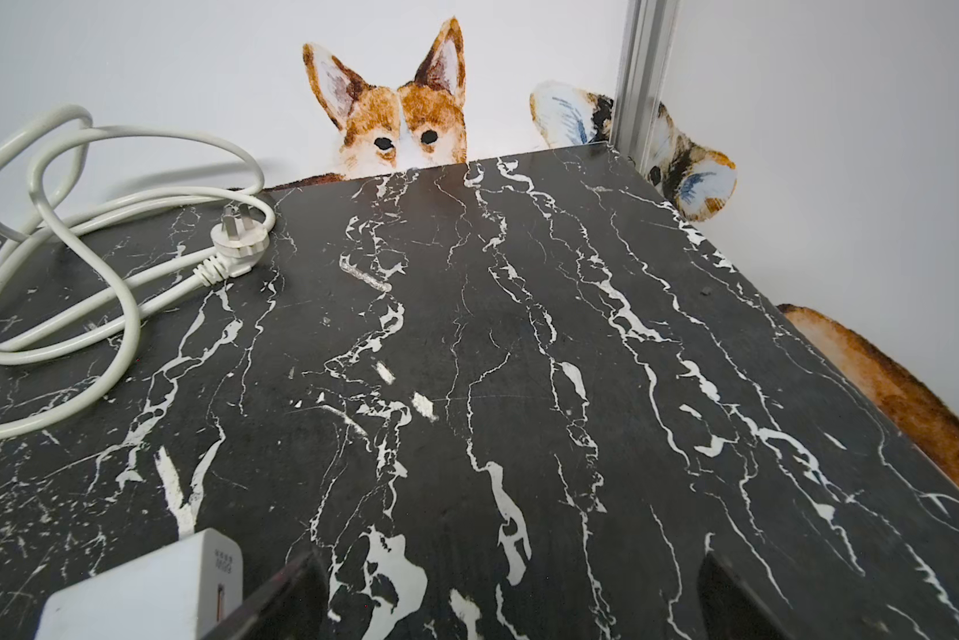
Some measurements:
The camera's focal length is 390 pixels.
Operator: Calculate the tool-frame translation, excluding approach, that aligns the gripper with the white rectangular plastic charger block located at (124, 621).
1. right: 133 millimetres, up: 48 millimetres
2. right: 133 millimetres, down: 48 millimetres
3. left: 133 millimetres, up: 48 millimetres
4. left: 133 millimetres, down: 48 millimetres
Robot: 4.
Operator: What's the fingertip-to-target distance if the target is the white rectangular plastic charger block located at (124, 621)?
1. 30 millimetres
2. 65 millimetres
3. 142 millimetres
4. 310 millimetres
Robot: 3.
